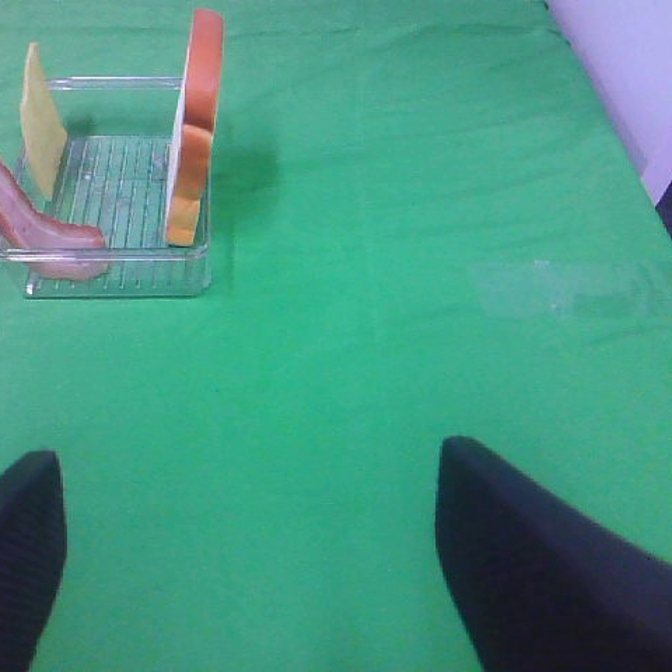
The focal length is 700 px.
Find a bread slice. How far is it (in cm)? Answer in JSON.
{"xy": [196, 126], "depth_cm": 42.2}
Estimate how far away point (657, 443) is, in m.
0.40
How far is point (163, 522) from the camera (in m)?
0.37
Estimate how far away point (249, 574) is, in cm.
35.0
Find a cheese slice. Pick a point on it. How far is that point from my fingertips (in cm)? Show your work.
Where the fingertips would meet: pixel (243, 492), depth ≈ 12.0 cm
Cheese slice: pixel (44, 119), depth ≈ 51.9 cm
Ahead = object depth − fingertip depth = 51.9 − 12.0 = 39.9 cm
Right of the fingertips ≈ -14.7 cm
Down from the fingertips ≈ -17.2 cm
Straight-line distance = √(ahead² + right² + down²) = √(39.9² + (-14.7)² + (-17.2)²) = 45.9 cm
